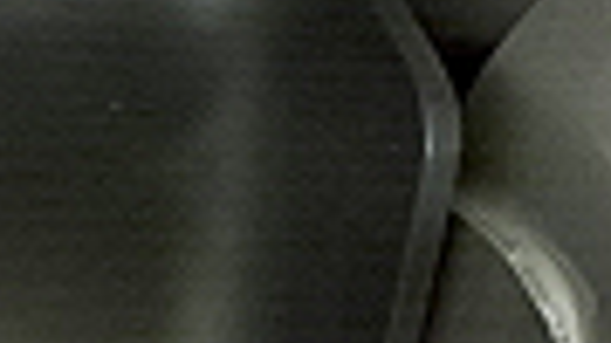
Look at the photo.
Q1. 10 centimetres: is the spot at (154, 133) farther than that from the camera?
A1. yes

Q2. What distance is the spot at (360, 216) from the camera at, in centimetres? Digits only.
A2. 13.6

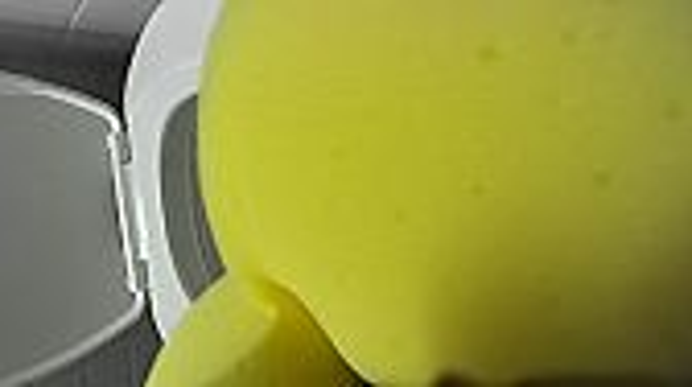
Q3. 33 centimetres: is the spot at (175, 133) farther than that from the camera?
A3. yes

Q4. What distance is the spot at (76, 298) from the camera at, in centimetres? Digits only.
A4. 44.0

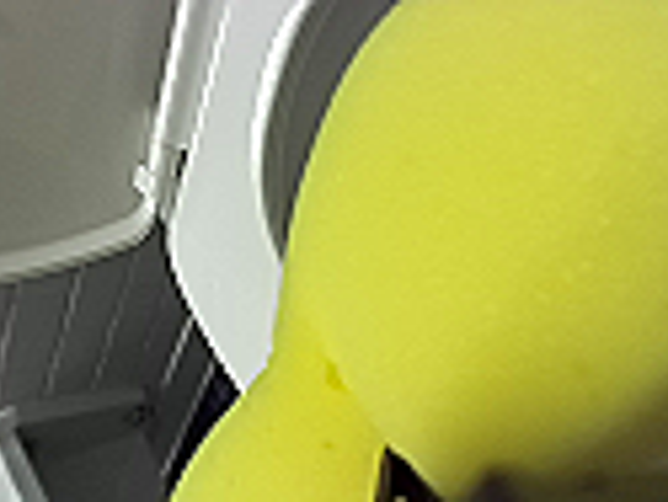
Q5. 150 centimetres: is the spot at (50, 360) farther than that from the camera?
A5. no

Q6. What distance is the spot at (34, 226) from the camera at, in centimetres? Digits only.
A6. 31.4

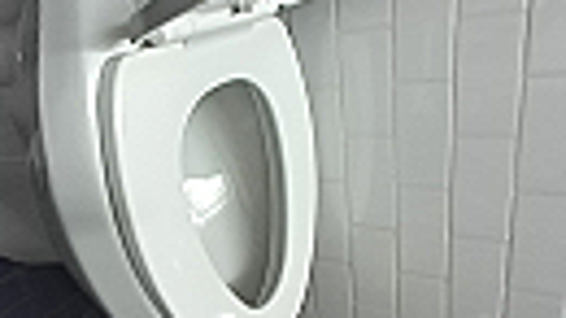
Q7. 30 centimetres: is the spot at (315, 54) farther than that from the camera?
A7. yes

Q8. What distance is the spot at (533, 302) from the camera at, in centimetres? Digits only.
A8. 55.6

